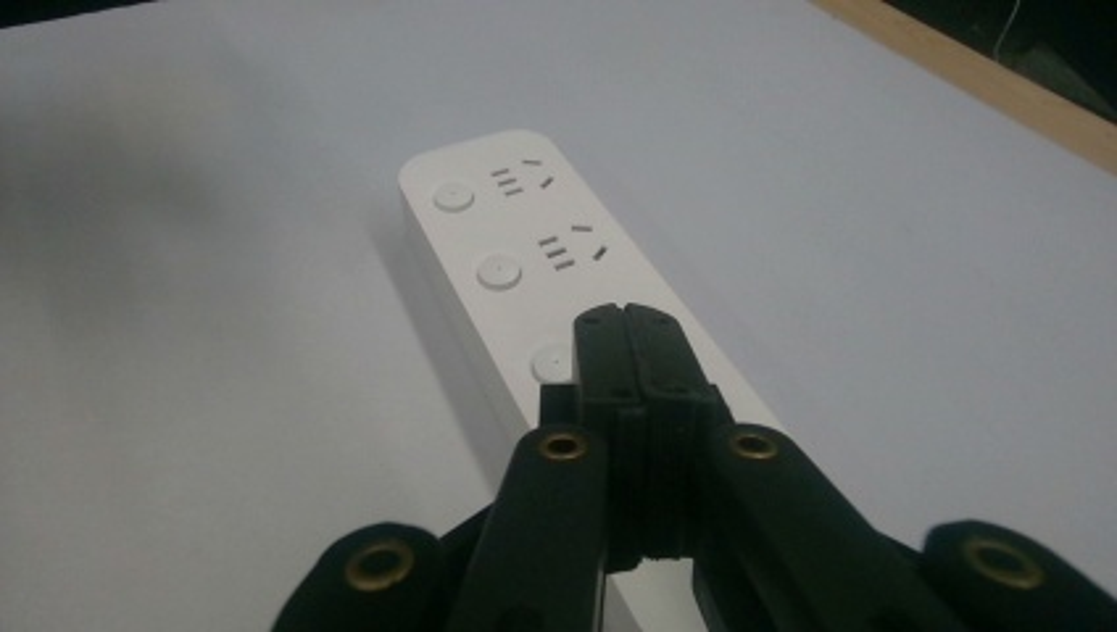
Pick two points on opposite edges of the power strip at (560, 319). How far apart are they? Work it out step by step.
True span ~ 7.3 cm
Edge pixels: (483, 383), (642, 253)
Apparent span = sqrt((642 - 483)**2 + (383 - 253)**2) = 205 px
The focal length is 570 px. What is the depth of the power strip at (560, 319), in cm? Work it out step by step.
Distance from the camera = focal length * true span / apparent span = 570 * 7.3 / 205 = 20.3 cm
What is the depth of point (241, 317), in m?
0.22
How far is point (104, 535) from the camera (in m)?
0.17
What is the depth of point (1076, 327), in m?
0.24
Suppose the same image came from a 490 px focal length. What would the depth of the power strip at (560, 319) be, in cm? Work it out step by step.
Distance from the camera = focal length * true span / apparent span = 490 * 7.3 / 205 = 17.4 cm
